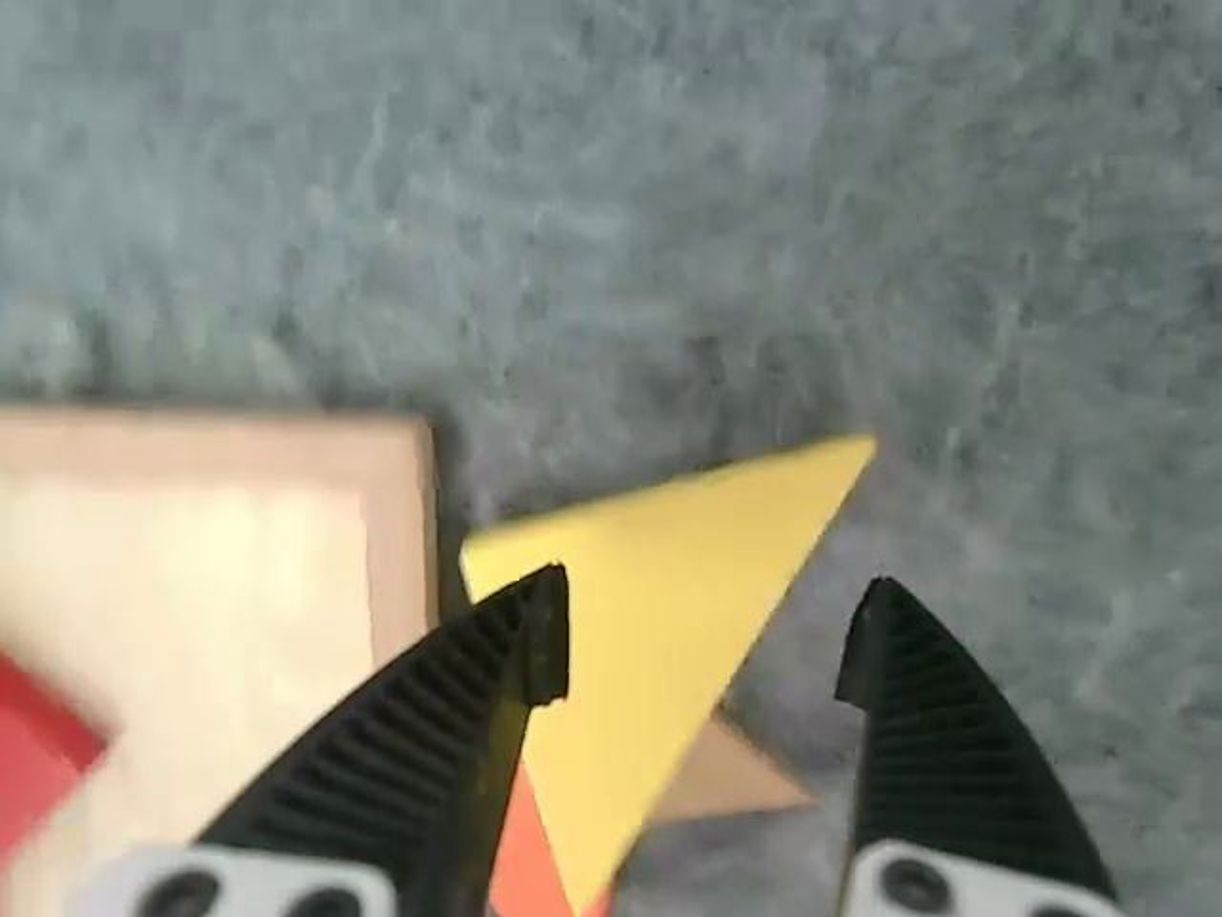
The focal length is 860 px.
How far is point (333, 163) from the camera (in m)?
0.138
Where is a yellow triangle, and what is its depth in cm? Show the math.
Location: (680, 564)
Edges: (488, 531), (729, 679)
Span in pixels = √((729 − 488)² + (679 − 531)²) = 283 px
Actual span ≈ 4.8 cm
Distance = focal length × actual span / span in pixels = 860 × 4.8 / 283 = 14.6 cm
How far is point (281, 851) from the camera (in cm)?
7.7
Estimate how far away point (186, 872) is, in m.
0.072
